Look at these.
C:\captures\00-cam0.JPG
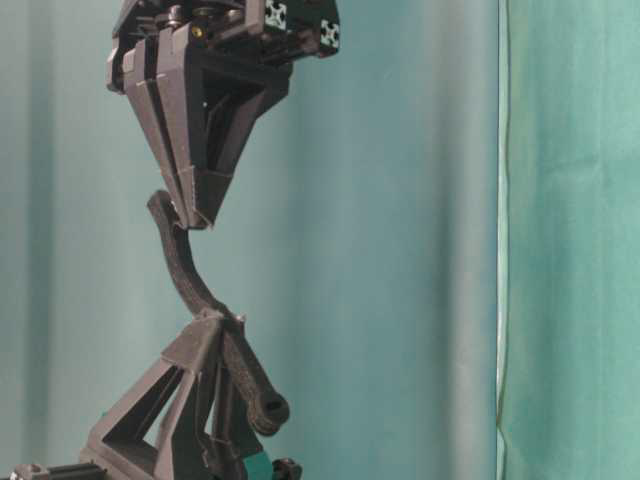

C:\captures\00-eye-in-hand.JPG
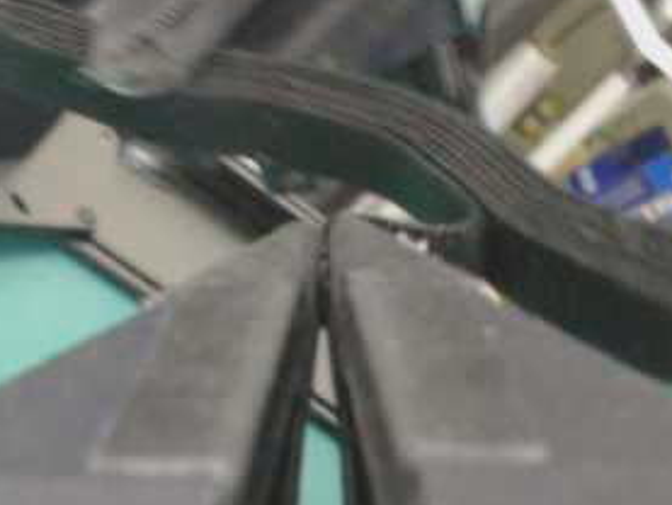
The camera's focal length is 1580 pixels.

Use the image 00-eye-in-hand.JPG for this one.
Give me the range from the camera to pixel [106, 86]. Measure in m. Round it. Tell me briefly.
It's about 0.20 m away.
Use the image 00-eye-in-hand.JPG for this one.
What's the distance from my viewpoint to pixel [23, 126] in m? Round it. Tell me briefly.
Approximately 0.64 m.
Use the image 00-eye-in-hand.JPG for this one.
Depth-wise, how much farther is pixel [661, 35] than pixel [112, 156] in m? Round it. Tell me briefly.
1.67 m behind.
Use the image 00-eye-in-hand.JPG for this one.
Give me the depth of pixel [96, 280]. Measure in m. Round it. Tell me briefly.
It's roughly 0.68 m from the lens.
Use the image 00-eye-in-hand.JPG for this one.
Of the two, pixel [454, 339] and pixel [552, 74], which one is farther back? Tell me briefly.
Pixel [552, 74] lies farther out.
